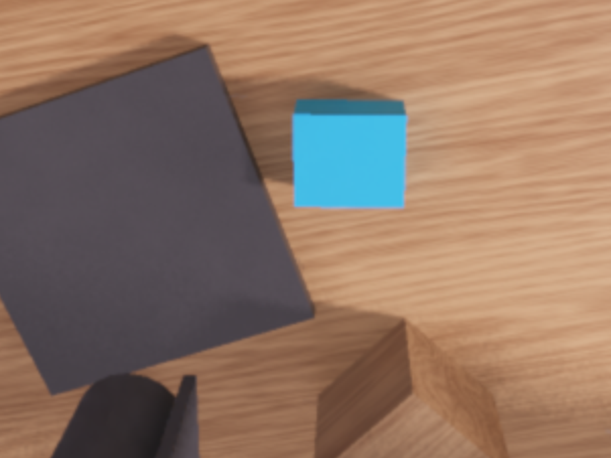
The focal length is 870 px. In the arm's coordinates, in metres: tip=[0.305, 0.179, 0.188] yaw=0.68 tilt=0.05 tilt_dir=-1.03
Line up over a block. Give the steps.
Block: at (350, 153)
Spot straight below the gripper: (387, 128)
Error right in the image ~ -0.009 m
Error up in the image ~ -0.007 m
Image right, in the arm's axes = (cos(yaw), sin(yaw)) = (cos(0.68), sin(0.68)) = (0.778, 0.629)
Image up, in the arm's axes = (-sin(yaw), cos(yaw)) = (-0.629, 0.778)
Move = error right * image right + error up * image up = -0.009 * (0.778, 0.629) + (-0.007) * (-0.629, 0.778) = (-0.003, -0.011) m
New position = tip + move = (0.305, 0.179) + (-0.003, -0.011) = (0.302, 0.168) m
Distance to move = sqrt((-0.003)**2 + (-0.011)**2) = 0.011 m
Lined up before moving (within 0.02 m)? 0.011 < 0.02, so yes
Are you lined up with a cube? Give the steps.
Cube: at (409, 434)
Spot straight below the gripper: (387, 128)
Error right in the image ~ 0.006 m
Error up in the image ~ -0.072 m
Image right, in the arm's axes = (cos(yaw), sin(yaw)) = (cos(0.68), sin(0.68)) = (0.778, 0.629)
Image up, in the arm's axes = (-sin(yaw), cos(yaw)) = (-0.629, 0.778)
Move = error right * image right + error up * image up = 0.006 * (0.778, 0.629) + (-0.072) * (-0.629, 0.778) = (0.050, -0.052) m
New position = tip + move = (0.305, 0.179) + (0.050, -0.052) = (0.355, 0.127) m
Distance to move = sqrt(0.050**2 + (-0.052)**2) = 0.072 m
Lined up (within 0.02 m)? 0.072 >= 0.02, so no
